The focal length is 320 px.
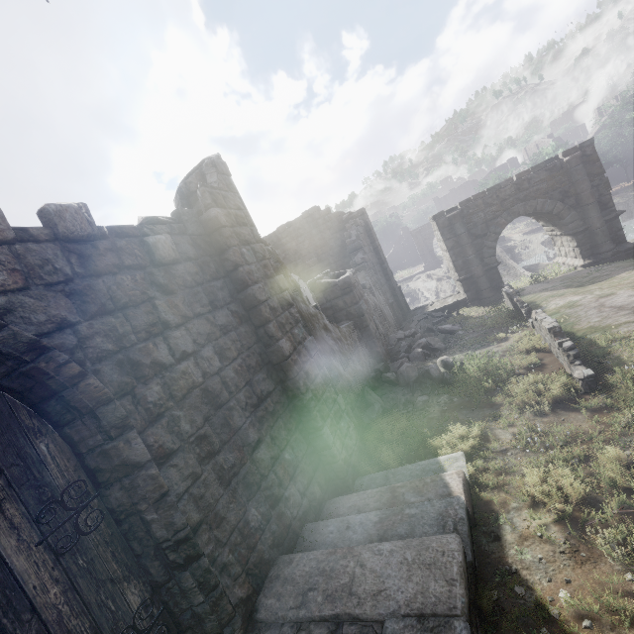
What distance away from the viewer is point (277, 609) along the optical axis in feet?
11.4

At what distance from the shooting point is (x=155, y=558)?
10.4 ft

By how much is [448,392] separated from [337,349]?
297 centimetres

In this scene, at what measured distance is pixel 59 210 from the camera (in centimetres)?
320

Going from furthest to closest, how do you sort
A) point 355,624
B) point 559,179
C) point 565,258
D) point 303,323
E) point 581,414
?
1. point 565,258
2. point 559,179
3. point 303,323
4. point 581,414
5. point 355,624

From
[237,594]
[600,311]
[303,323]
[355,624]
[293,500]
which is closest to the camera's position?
[355,624]

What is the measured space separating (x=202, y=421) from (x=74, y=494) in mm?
1375

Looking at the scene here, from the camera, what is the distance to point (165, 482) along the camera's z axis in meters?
3.29

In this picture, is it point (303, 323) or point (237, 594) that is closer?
point (237, 594)

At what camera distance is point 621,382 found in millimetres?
5344

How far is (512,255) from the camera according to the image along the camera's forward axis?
38219 mm

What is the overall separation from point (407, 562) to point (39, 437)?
3741 mm

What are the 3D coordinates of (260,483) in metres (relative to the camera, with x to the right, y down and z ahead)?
(-0.80, 2.33, 4.43)

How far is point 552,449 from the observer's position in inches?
194

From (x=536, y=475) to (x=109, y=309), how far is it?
581 cm

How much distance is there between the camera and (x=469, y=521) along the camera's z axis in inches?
153

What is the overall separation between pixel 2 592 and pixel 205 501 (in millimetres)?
1664

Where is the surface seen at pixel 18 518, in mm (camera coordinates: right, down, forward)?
(-2350, 1586, 2494)

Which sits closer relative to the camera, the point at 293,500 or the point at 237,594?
the point at 237,594

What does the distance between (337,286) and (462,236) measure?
9801mm

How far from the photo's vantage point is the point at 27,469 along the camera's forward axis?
2.65 m

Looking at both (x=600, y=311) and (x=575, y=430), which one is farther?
(x=600, y=311)

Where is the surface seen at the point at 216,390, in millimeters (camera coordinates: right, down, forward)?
(-1383, 1015, 4359)
